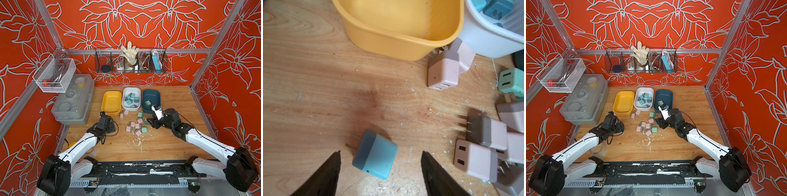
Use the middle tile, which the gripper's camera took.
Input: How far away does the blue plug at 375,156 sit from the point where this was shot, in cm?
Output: 12.5cm
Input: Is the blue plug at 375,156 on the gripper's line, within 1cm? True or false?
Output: false
